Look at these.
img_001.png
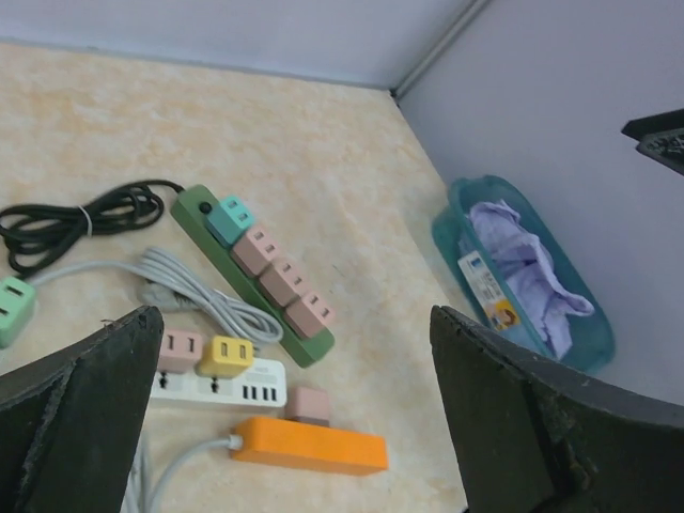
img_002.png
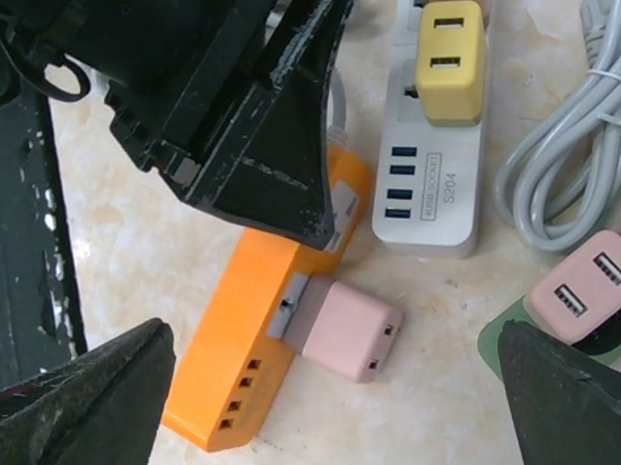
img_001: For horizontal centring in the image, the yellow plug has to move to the right.
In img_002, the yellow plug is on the right.
